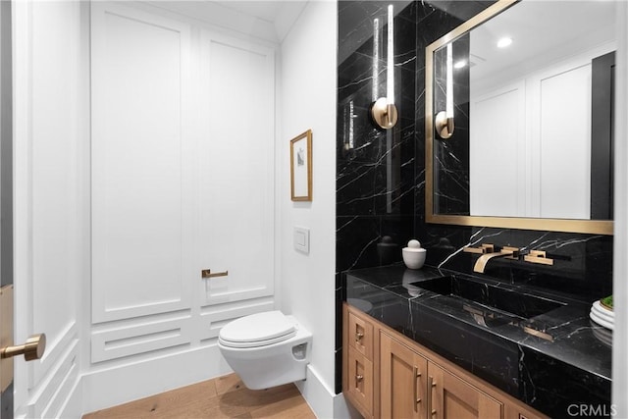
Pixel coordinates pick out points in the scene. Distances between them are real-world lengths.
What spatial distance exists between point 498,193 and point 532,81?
20.9 inches

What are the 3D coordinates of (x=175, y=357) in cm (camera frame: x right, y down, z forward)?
(-96, 103, 194)

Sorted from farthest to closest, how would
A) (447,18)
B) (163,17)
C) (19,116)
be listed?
1. (163,17)
2. (447,18)
3. (19,116)

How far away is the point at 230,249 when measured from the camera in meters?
2.13

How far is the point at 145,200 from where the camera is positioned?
73.5 inches

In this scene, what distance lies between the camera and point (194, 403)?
1793 mm

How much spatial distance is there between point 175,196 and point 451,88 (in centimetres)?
190

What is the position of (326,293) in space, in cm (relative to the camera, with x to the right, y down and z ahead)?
(7, 50, 167)

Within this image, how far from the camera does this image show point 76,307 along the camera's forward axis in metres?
1.62

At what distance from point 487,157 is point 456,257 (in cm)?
57

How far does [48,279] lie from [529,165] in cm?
225

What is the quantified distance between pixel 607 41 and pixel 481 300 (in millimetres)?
1174

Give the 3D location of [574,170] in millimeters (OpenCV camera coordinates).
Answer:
(1083, -163, 1163)

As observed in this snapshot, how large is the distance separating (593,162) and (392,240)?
968mm

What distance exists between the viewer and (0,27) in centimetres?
58

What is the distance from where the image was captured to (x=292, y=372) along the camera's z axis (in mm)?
1803

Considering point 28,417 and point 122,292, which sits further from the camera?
point 122,292

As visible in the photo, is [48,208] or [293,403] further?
[293,403]

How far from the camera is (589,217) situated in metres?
1.10

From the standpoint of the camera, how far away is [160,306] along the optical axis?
1906 mm

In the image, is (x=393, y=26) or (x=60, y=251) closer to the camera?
(x=60, y=251)

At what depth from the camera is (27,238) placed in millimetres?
1054

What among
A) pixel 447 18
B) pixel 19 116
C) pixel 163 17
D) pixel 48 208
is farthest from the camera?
pixel 163 17
